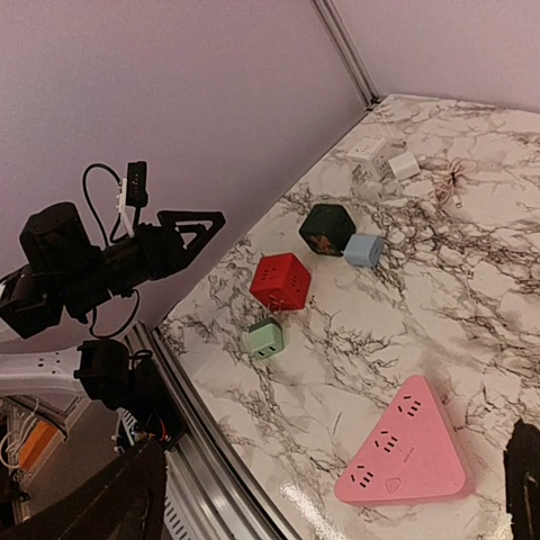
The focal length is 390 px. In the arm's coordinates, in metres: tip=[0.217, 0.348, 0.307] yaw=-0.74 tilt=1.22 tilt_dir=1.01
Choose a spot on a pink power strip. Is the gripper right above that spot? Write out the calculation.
Pink power strip: at (406, 464)
Going straight down, the gripper lands at: (467, 515)
Gap right in the picture ≈ -0.045 m
Gap up in the picture ≈ 0.054 m
Picture right, in the arm's axes = (cos(yaw), sin(yaw)) = (cos(-0.74), sin(-0.74)) = (0.738, -0.674)
Picture up, in the arm's axes = (-sin(yaw), cos(yaw)) = (0.674, 0.738)
Move = gap right × picture right + gap up × picture up = -0.045 × (0.738, -0.674) + 0.054 × (0.674, 0.738) = (0.003, 0.070) m
Goal = tip + move = (0.217, 0.348) + (0.003, 0.070) = (0.220, 0.418) m
Distance to move = √(0.003² + 0.070²) = 0.070 m
Lined up (within 0.02 m)? 0.070 ≥ 0.02, so no
